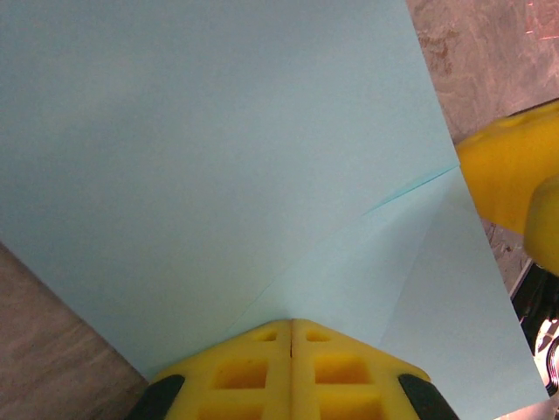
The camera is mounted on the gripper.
The thin light blue paper sheet at 218,157 — depth in centimeters? Approximately 7.0cm.
What distance separates the spot at pixel 313,325 from the thin light blue paper sheet at 218,157 in centimeters? Approximately 4.7cm.
Let me check the distance from the spot at pixel 279,354 to the spot at pixel 205,334. Answer in centimeters. Approximately 1.7cm.
distance from camera to the spot at pixel 278,297 in centimeters? Approximately 8.8cm.
which is deeper the spot at pixel 376,144 or the spot at pixel 299,339 The spot at pixel 376,144.
